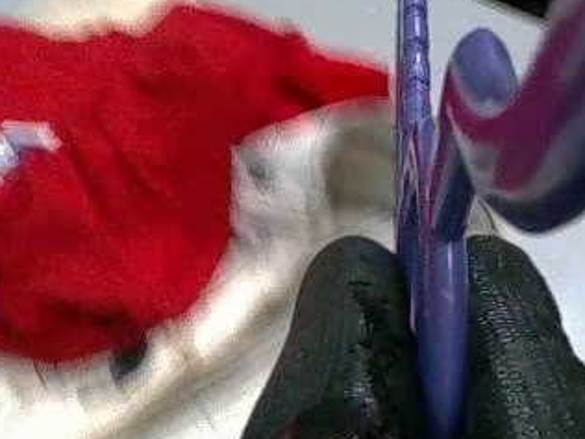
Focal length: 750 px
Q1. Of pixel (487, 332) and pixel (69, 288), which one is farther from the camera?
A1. pixel (69, 288)

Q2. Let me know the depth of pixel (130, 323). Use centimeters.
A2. 28 cm

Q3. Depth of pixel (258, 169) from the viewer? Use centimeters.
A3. 33 cm

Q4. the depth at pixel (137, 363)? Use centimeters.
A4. 27 cm

